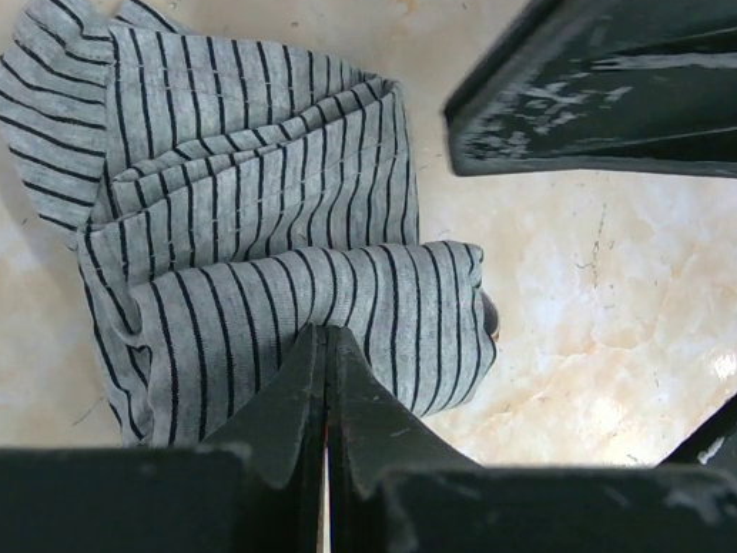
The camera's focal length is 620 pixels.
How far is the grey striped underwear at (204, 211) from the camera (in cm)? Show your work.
True size ≈ 9.4 cm
Edges: (79, 262), (406, 131)
Apparent size = √((406 - 79)² + (262 - 131)²) = 352 px
Depth = focal length × true size / apparent size = 620 × 9.4 / 352 = 16.6 cm
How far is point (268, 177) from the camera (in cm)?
15.4
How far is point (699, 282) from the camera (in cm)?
25.7
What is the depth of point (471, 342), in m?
0.16
